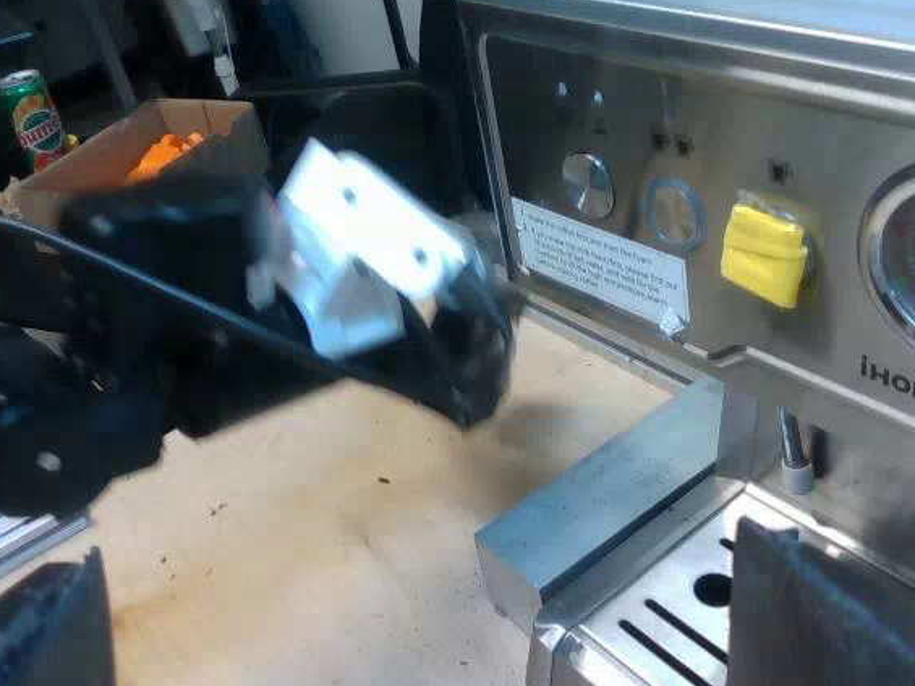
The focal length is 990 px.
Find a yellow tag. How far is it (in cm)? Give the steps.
Position in the image: (763, 251)
Endpoints: (722, 240), (805, 268)
Apparent size = sqrt((805 - 722)**2 + (268 - 240)**2) = 88 px
Real size ~ 2.0 cm
Distance from the camera = focal length * real size / apparent size = 990 * 2.0 / 88 = 22.5 cm
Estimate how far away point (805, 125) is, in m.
0.204
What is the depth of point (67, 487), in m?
0.357
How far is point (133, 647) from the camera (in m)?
0.549
